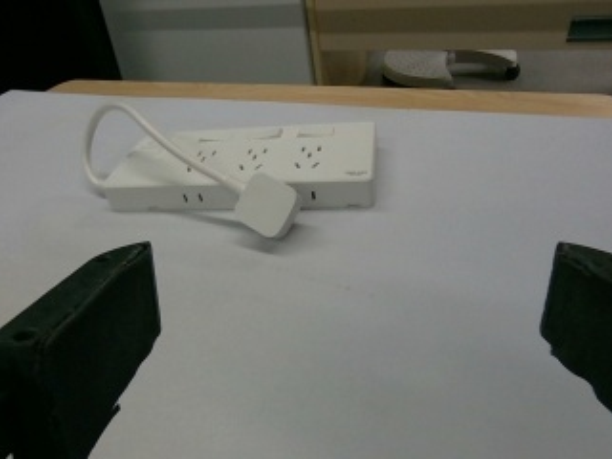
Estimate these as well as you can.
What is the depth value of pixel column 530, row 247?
24.6 centimetres
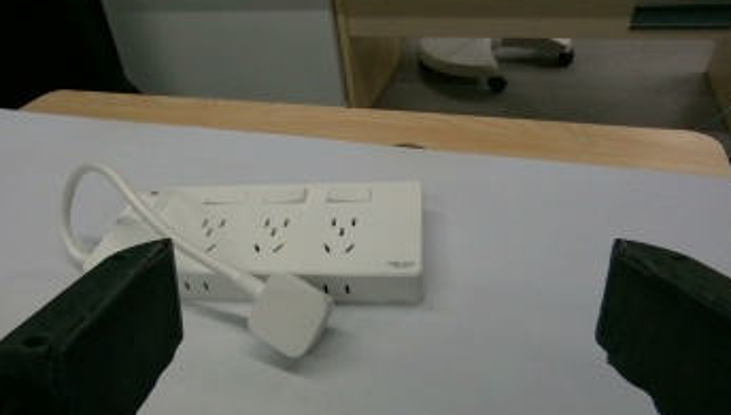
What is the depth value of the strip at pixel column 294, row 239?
28.1 centimetres
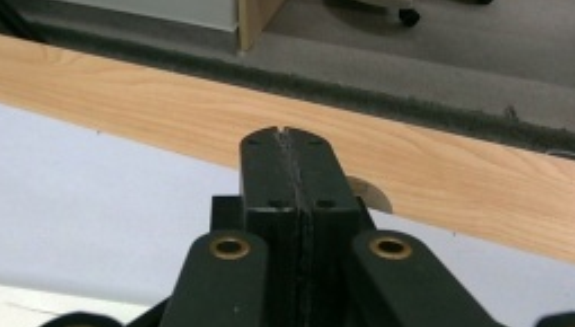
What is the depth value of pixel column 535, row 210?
28.2 centimetres
